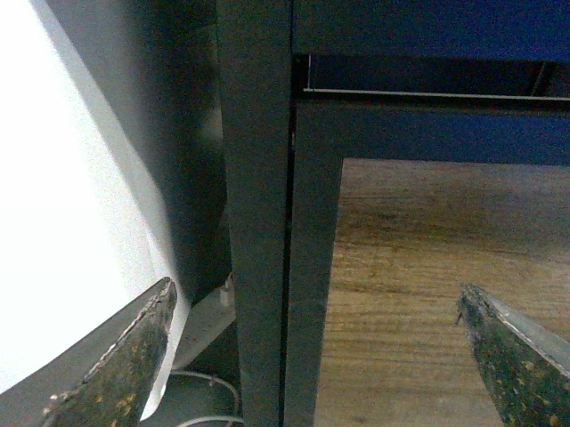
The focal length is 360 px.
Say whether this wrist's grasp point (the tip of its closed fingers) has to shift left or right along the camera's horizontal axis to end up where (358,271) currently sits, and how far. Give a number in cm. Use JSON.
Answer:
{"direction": "right", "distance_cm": 4.1}

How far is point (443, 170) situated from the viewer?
0.190 m

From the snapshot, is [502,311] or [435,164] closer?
[502,311]

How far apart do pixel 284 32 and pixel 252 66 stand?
0.062ft

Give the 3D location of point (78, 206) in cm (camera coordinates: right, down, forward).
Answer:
(-10.7, -0.5, 18.4)

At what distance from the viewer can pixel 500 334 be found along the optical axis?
8.2 cm

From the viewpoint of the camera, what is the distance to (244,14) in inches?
5.43

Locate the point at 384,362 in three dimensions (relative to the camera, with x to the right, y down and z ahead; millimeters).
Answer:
(83, 121, 295)

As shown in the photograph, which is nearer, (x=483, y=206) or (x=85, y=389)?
(x=85, y=389)

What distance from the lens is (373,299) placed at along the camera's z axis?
9.95 inches

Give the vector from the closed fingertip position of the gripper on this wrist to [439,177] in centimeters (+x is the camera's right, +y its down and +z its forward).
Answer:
(7.6, -4.3, 9.1)

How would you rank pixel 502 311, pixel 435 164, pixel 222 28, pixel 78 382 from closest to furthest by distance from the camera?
pixel 78 382, pixel 502 311, pixel 222 28, pixel 435 164

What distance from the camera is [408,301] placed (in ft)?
0.826

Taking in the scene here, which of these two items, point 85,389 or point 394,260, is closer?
point 85,389

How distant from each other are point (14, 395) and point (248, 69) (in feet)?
0.439

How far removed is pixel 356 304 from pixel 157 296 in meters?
0.193

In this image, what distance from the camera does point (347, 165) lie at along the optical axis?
0.605 feet

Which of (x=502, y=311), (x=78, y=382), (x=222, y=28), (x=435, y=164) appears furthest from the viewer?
(x=435, y=164)

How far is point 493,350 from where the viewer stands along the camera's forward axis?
0.085 meters

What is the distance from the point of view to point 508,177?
0.626 ft

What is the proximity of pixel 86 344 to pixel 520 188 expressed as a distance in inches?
8.48

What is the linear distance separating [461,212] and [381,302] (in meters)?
0.086

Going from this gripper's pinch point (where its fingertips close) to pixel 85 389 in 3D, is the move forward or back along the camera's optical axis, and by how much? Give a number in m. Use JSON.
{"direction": "back", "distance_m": 0.039}

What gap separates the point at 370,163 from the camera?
7.37 inches

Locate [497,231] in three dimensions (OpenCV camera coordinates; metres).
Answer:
(0.129, 0.009, 0.214)

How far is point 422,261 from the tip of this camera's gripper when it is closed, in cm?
15.2

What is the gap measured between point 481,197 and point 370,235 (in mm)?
65
